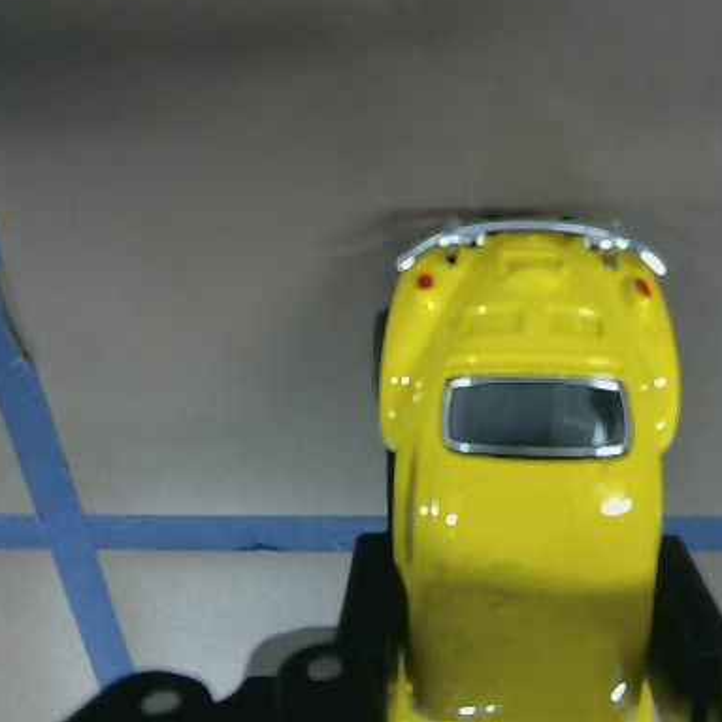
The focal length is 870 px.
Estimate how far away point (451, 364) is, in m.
0.131
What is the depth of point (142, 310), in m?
0.158
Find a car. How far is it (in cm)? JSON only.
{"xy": [528, 385], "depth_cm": 13.0}
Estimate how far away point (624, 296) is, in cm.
13.7
